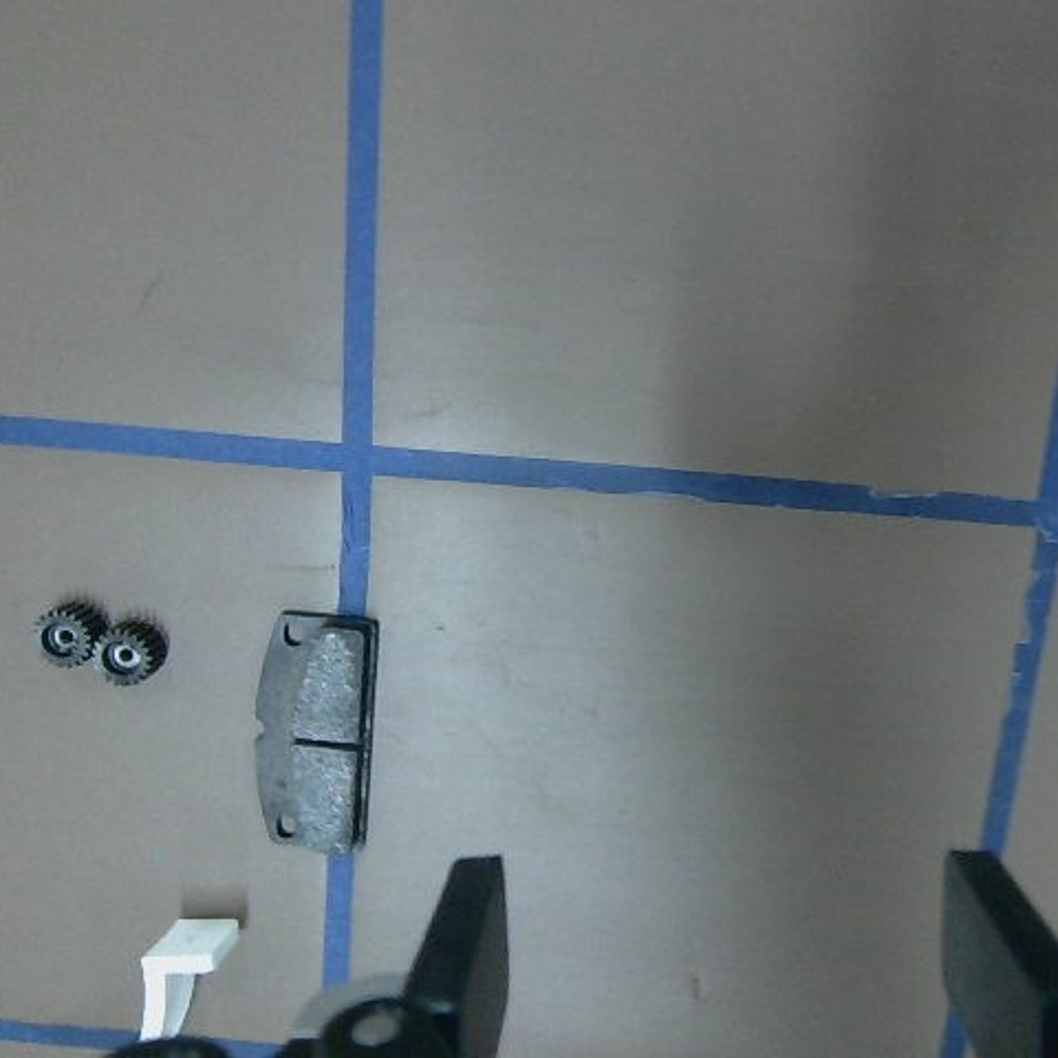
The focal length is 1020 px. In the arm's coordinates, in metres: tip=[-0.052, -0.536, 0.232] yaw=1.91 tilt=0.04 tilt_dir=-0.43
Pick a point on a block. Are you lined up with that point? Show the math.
Block: at (320, 728)
Where the gripper would land: (697, 613)
Gap right in the picture ≈ -0.135 m
Gap up in the picture ≈ -0.038 m
Picture right, in the arm's axes = (cos(yaw), sin(yaw)) = (cos(1.91), sin(1.91)) = (-0.333, 0.943)
Picture up, in the arm's axes = (-sin(yaw), cos(yaw)) = (-0.943, -0.333)
Move = gap right * picture right + gap up * picture up = -0.135 * (-0.333, 0.943) + (-0.038) * (-0.943, -0.333) = (0.081, -0.115) m
Goal = tip + move = (-0.052, -0.536) + (0.081, -0.115) = (0.029, -0.651) m
Distance to move = sqrt(0.081^2 + (-0.115)^2) = 0.141 m
Lined up (within 0.02 m)? 0.141 >= 0.02, so no
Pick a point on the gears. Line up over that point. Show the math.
Gears: at (102, 644)
Where the gripper would land: (697, 613)
Gap right in the picture ≈ -0.209 m
Gap up in the picture ≈ -0.005 m
Picture right, in the arm's axes = (cos(yaw), sin(yaw)) = (cos(1.91), sin(1.91)) = (-0.333, 0.943)
Picture up, in the arm's axes = (-sin(yaw), cos(yaw)) = (-0.943, -0.333)
Move = gap right * picture right + gap up * picture up = -0.209 * (-0.333, 0.943) + (-0.005) * (-0.943, -0.333) = (0.074, -0.195) m
Goal = tip + move = (-0.052, -0.536) + (0.074, -0.195) = (0.022, -0.731) m
Distance to move = sqrt(0.074^2 + (-0.195)^2) = 0.209 m
Lined up already (within 0.02 m)? 0.209 >= 0.02, so no
